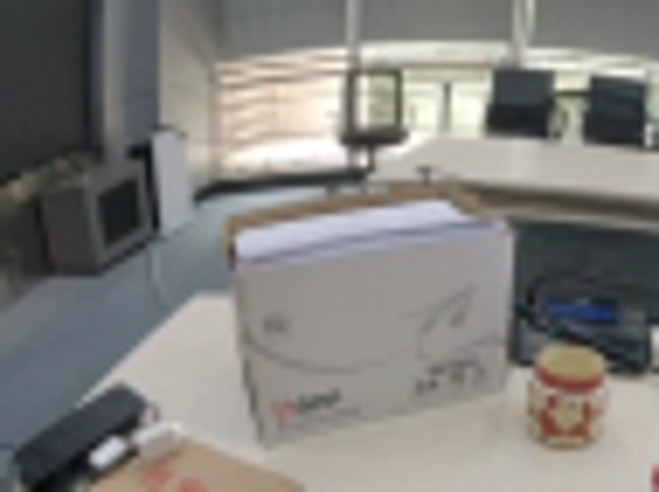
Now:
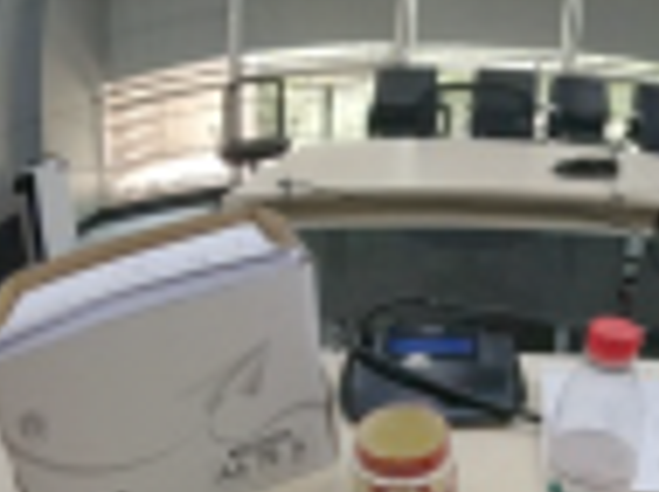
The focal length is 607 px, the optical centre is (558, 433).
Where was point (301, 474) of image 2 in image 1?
[476, 396]
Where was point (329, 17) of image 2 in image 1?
[447, 15]
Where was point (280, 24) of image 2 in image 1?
[398, 18]
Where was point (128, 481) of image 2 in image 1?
[344, 382]
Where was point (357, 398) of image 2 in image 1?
[522, 344]
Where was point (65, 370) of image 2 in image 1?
[313, 287]
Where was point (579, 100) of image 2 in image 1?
out of view
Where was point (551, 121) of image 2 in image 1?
out of view
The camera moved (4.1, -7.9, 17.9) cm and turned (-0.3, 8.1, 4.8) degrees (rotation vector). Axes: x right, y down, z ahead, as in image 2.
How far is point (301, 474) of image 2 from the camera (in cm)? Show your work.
In image 1: (476, 396)
Lens distortion: too large to triangulate
Estimated depth ≈ 55.4 cm
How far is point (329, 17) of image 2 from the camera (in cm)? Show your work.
In image 1: (447, 15)
Lens distortion: too large to triangulate
Estimated depth ≈ 351.0 cm
